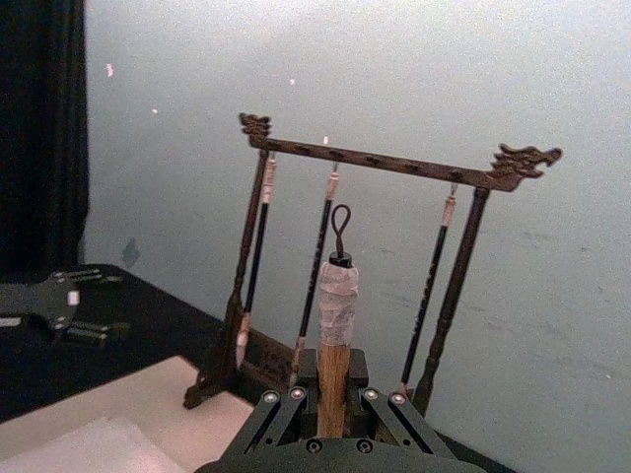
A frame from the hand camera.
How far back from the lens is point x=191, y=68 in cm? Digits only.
74.9
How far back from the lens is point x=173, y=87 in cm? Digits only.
78.4
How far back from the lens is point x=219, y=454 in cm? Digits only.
42.1
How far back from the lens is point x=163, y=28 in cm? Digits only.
78.7
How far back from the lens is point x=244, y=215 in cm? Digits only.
70.4
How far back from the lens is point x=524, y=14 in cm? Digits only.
44.4
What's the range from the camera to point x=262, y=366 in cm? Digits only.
48.0
